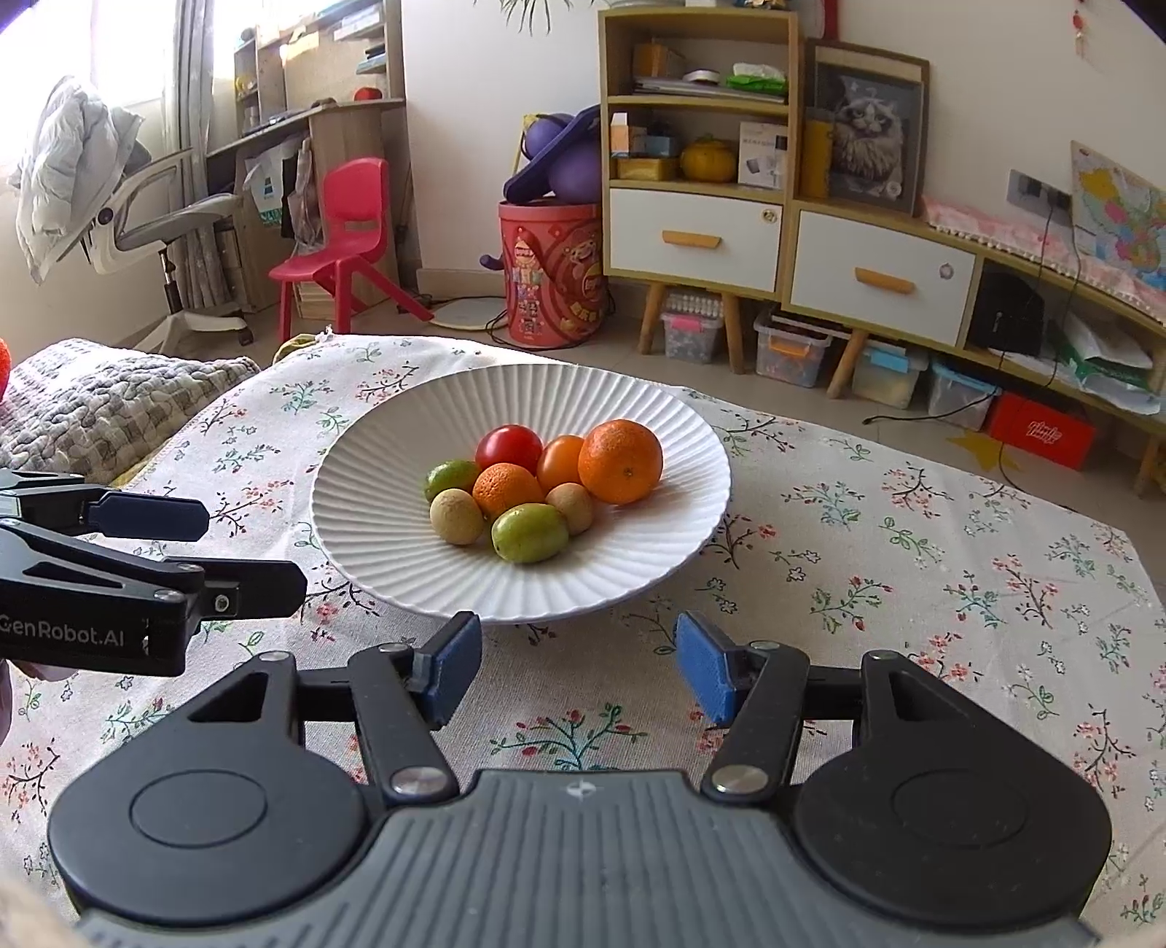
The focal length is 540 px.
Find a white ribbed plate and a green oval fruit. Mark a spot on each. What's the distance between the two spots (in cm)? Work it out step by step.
White ribbed plate: at (370, 515), depth: about 25.3 cm
Green oval fruit: at (532, 531), depth: about 23.7 cm
Difference across the image: about 8.2 cm
Depth difference = 25.3 - 23.7 = 1.6 cm
Distance = sqrt(difference across the image^2 + depth difference^2) = sqrt(8.2^2 + 1.6^2) = 8.4 cm
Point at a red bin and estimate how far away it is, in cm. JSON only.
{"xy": [552, 245], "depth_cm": 111.9}
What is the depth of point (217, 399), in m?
0.388
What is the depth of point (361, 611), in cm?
23.5
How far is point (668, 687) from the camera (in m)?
0.208
